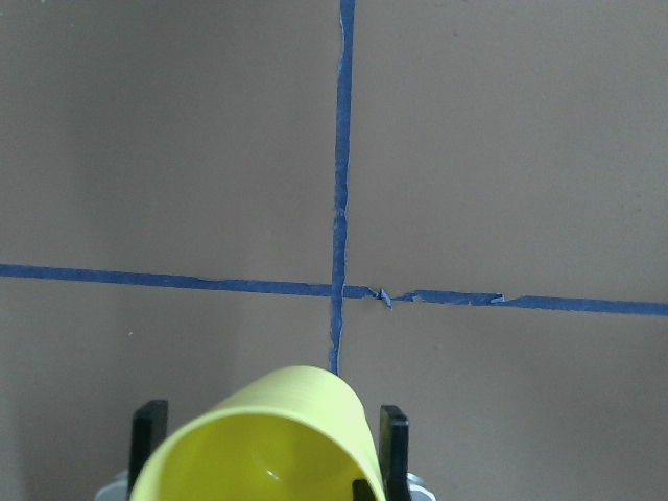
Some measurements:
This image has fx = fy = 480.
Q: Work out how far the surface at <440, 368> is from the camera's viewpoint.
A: 38.1 centimetres.
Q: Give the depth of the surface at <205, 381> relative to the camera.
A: 39.5 centimetres.
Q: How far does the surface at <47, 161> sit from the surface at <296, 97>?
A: 19.6 centimetres.
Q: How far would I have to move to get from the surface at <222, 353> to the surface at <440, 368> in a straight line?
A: 17.5 centimetres.
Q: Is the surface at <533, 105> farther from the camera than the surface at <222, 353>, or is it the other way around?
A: The surface at <222, 353>.
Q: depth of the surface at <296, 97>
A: 34.3 centimetres.
